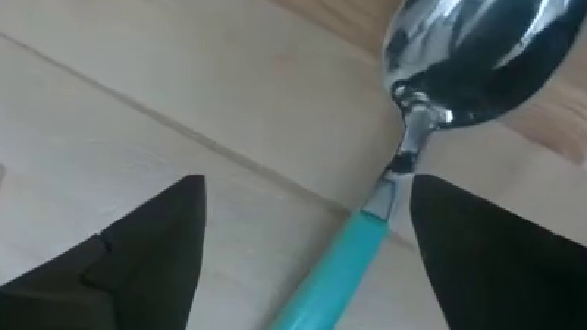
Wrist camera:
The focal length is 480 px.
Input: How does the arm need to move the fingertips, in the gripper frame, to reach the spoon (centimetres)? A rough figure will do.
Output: right: 4, up: 4 and forward: 0
